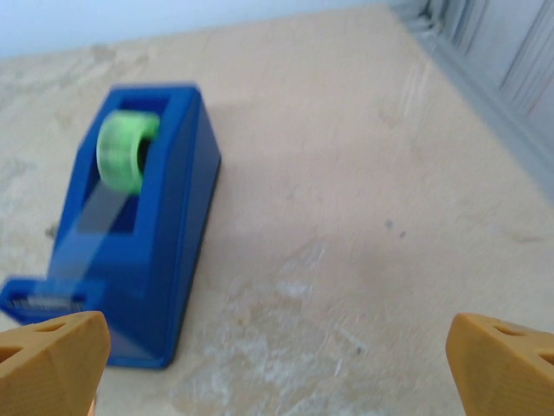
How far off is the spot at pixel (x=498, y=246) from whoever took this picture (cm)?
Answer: 20.2 cm from the camera.
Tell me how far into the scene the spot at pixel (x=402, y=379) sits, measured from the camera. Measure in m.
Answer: Roughly 0.163 m.
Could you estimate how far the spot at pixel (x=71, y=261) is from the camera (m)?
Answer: Looks like 0.158 m.
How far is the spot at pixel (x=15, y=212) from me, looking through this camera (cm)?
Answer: Approximately 24.5 cm.
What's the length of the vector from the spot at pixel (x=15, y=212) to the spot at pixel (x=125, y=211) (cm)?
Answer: roughly 14.2 cm
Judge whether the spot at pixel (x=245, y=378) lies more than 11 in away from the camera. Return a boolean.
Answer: false
